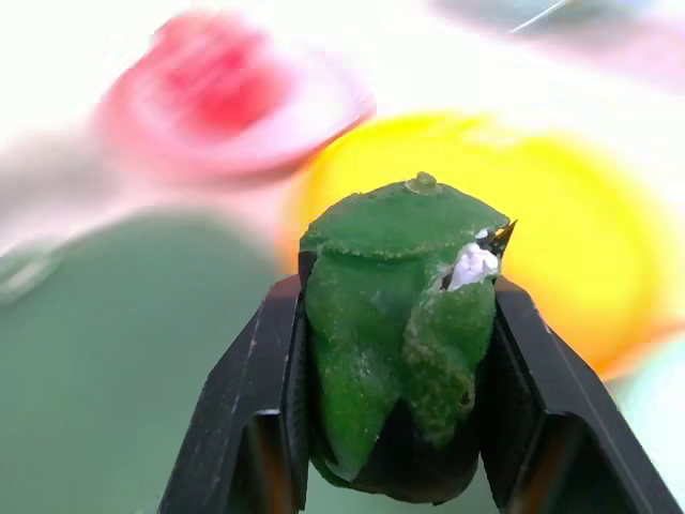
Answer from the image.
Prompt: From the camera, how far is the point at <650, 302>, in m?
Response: approximately 0.196 m

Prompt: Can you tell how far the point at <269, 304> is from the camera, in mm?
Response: approximately 71 mm

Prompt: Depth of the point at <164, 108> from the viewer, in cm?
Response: approximately 30.5 cm

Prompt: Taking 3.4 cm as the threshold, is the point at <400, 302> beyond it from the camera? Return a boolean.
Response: true

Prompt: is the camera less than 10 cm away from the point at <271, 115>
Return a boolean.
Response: false

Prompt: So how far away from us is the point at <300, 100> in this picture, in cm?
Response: approximately 30.9 cm

